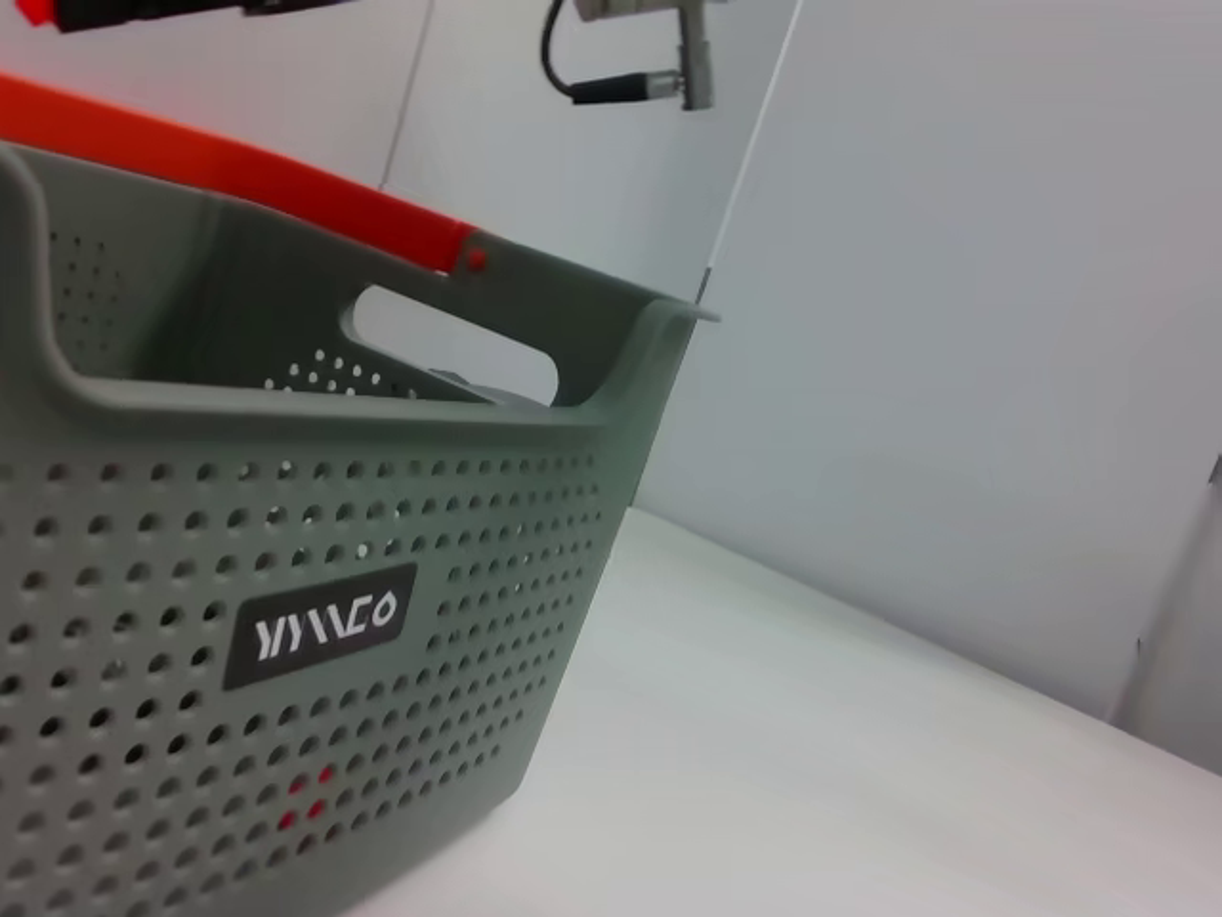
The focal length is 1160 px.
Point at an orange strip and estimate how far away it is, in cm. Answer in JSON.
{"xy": [48, 119], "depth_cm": 44.0}
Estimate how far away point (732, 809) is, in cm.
48.9
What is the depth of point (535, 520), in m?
0.34
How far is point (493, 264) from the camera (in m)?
0.47
